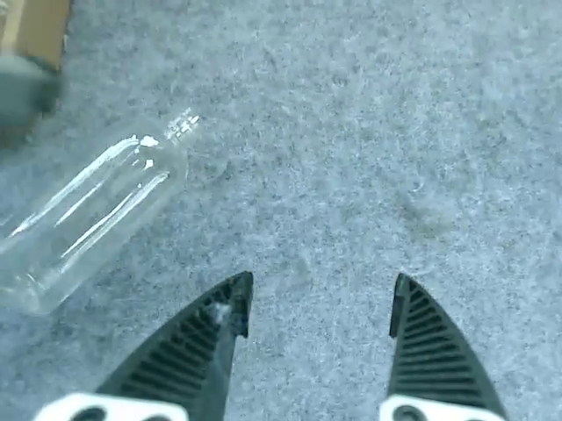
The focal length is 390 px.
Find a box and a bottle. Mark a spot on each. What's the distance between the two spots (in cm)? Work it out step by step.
Box: pixel (32, 24), depth ≈ 17.4 cm
Bottle: pixel (81, 224), depth ≈ 19.5 cm
Difference across the image ≈ 9.0 cm
Depth difference = 19.5 − 17.4 = 2.1 cm
Straight-line distance = √(difference across the image² + depth difference²) = √(9.0² + 2.1²) = 9.2 cm
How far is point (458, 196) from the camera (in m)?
0.219
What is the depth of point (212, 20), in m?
0.219
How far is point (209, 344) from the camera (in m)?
0.093
